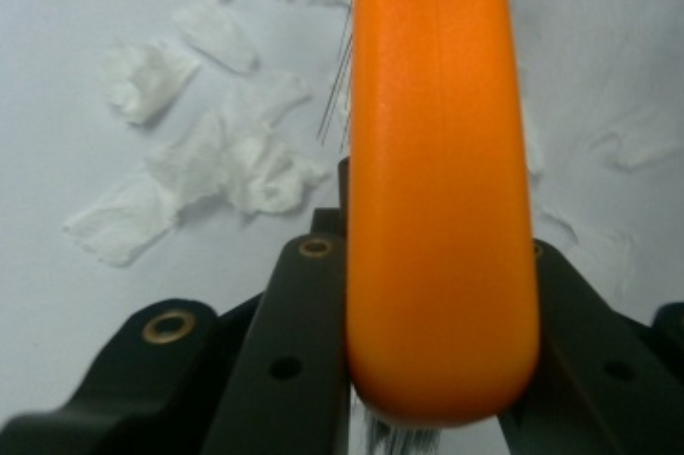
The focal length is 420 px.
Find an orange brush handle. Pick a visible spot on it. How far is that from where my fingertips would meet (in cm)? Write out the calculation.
Where the fingertips would meet: pixel (388, 208), depth ~ 10.8 cm
Orange brush handle: pixel (441, 261), depth ~ 6.3 cm
Ahead = object depth - fingertip depth = 6.3 - 10.8 = -4.5 cm
Right of the fingertips ~ 0.6 cm
Down from the fingertips ~ 1.0 cm
Distance = sqrt(ahead**2 + right**2 + down**2) = sqrt((-4.5)**2 + 0.6**2 + 1.0**2) = 4.6 cm
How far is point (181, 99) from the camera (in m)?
0.220
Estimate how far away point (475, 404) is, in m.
0.060
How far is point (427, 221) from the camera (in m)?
0.064
